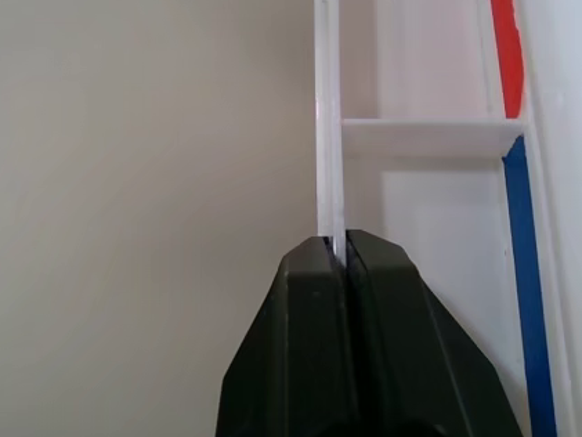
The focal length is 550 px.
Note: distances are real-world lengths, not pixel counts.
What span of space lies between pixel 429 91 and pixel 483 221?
0.031 metres

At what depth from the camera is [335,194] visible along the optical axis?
9.5cm

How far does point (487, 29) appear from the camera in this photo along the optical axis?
12.4 cm

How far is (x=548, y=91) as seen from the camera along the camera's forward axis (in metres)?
0.118

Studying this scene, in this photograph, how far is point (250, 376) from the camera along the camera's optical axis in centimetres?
6.4

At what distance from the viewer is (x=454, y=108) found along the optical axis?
0.389ft

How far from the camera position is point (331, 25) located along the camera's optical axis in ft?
0.359

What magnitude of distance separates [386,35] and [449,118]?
0.025 metres

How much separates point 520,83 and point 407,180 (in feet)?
0.112

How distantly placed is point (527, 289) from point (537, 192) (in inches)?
0.81

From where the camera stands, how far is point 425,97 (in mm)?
120

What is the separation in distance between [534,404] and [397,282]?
4.8 centimetres

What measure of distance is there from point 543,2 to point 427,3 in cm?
2.6

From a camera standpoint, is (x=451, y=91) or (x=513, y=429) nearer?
(x=513, y=429)

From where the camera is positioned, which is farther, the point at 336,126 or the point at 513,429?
the point at 336,126

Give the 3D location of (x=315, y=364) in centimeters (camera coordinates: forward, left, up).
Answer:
(6.3, -0.3, -1.7)

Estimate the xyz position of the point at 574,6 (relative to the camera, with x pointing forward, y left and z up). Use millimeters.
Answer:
(122, -65, 49)

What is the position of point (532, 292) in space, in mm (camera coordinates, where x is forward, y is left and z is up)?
(108, -48, -15)

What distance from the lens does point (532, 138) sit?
0.381 feet

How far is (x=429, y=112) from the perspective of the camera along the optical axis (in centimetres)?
11.9
